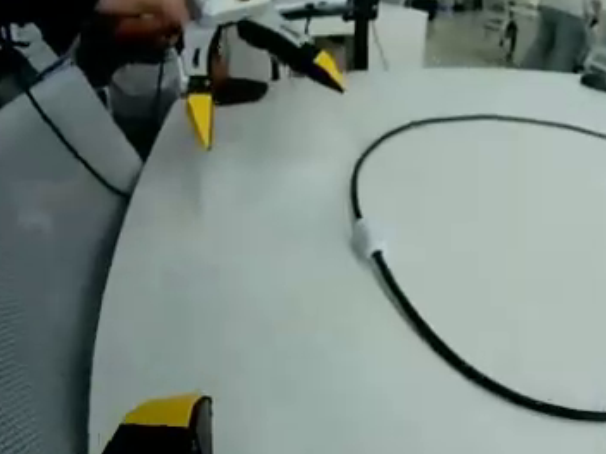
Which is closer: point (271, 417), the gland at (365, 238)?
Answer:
point (271, 417)
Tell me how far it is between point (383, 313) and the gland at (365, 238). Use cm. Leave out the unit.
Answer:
7.3
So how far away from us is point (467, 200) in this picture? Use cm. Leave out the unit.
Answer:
33.8
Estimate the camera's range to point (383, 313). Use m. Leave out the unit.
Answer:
0.240
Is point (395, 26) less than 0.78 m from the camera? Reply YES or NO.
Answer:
NO
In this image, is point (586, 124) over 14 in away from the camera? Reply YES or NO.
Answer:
YES
